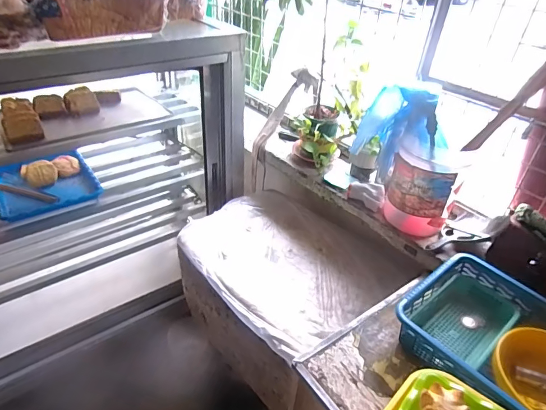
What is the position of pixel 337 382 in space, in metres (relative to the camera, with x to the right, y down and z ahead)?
(0.108, 0.296, 0.639)

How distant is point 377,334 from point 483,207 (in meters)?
0.417

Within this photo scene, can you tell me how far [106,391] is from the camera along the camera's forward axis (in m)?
1.278

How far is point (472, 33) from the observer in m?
0.765

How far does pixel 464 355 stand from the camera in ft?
2.270

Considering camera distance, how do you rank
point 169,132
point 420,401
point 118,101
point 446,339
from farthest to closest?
point 169,132
point 118,101
point 446,339
point 420,401

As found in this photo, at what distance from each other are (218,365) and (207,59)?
97.8 cm

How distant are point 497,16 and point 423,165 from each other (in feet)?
1.003

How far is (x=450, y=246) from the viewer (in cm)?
86.4

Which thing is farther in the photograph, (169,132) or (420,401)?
(169,132)

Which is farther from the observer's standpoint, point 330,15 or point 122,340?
point 122,340

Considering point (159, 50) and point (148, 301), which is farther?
point (148, 301)

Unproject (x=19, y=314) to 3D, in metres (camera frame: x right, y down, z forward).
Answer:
(-0.853, 0.369, 1.285)

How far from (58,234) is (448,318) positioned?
1.166 m

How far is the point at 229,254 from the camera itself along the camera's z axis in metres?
1.022

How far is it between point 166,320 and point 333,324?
0.748 meters

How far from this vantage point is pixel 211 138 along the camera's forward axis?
44.83 inches

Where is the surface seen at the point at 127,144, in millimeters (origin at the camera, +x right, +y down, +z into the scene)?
(-553, -231, 1449)

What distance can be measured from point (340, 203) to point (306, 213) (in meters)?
0.163

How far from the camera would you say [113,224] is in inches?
57.89

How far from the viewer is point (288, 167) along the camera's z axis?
110.6 cm

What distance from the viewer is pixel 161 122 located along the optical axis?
1146 millimetres

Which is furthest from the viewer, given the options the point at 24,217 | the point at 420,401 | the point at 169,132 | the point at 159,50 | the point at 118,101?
the point at 169,132
